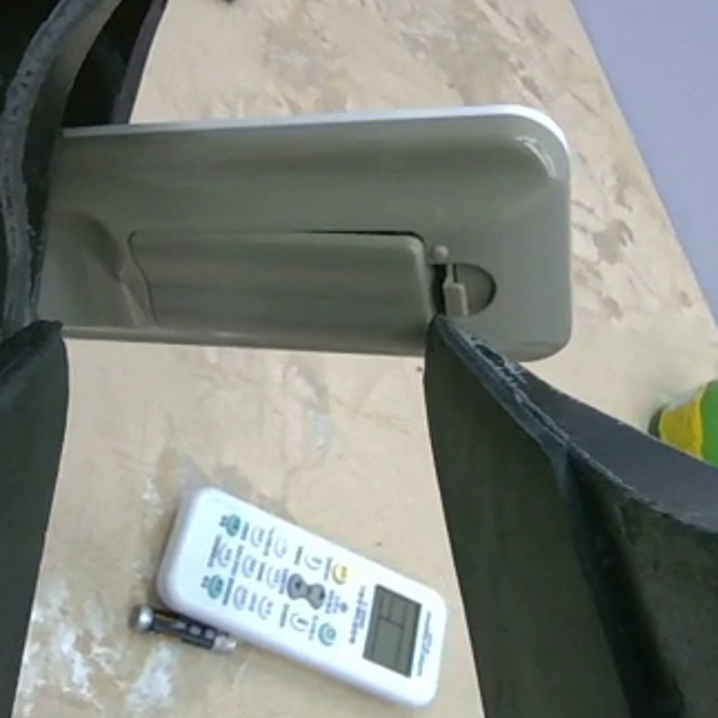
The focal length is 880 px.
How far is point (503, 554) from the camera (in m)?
0.102
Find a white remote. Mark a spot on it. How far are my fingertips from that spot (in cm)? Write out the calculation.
Where the fingertips would meet: at (245, 338), depth ≈ 14.9 cm
White remote: at (247, 574), depth ≈ 34.8 cm
Ahead = object depth - fingertip depth = 34.8 - 14.9 = 19.9 cm
Right of the fingertips ≈ -0.1 cm
Down from the fingertips ≈ 11.8 cm
Total distance = sqrt(ahead^2 + right^2 + down^2) = sqrt(19.9^2 + (-0.1)^2 + 11.8^2) = 23.1 cm
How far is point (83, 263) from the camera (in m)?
0.173
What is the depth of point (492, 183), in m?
0.139
